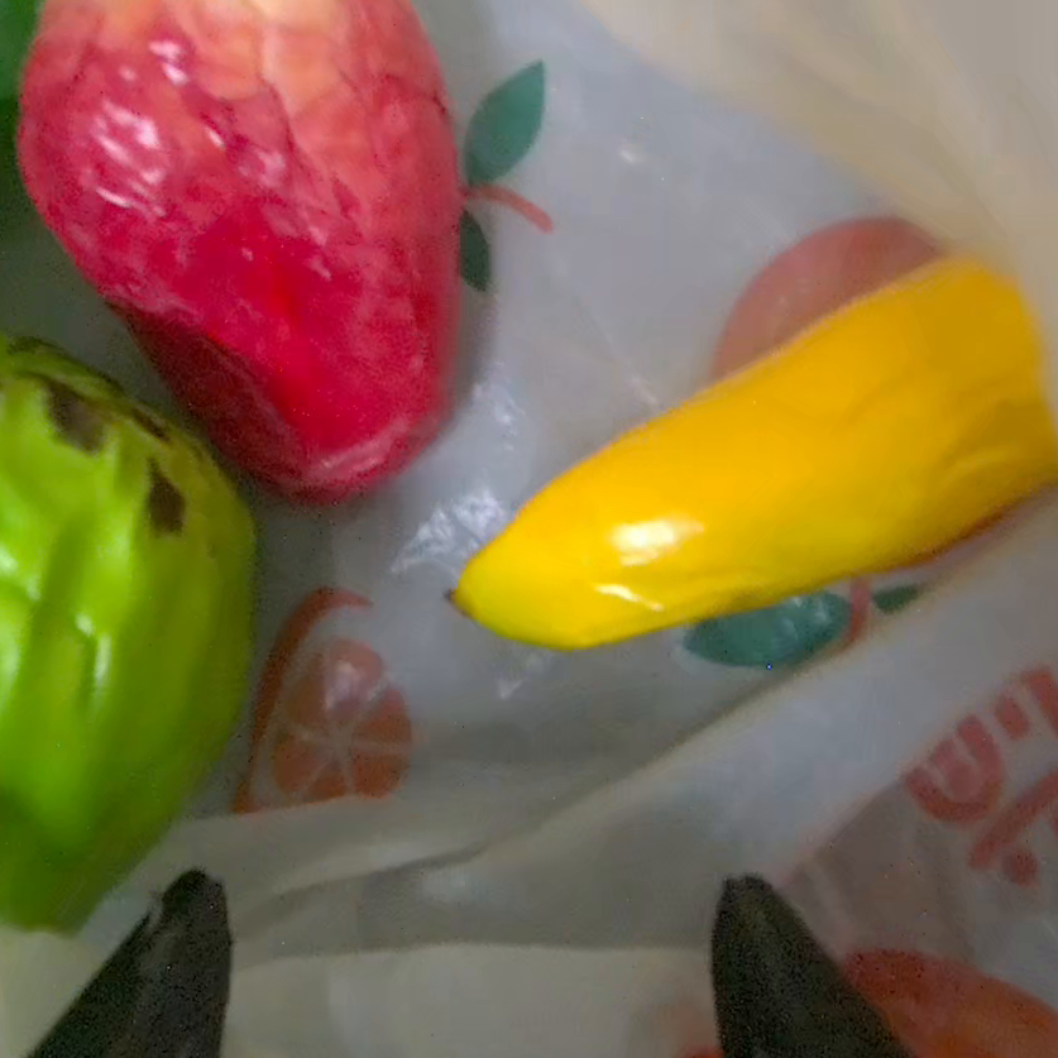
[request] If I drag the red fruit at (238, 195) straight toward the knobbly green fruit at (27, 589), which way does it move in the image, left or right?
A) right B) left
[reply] B
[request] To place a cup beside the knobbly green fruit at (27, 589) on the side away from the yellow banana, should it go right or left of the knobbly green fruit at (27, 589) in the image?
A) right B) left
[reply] B
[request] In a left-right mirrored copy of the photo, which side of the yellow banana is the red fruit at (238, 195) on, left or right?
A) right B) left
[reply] A
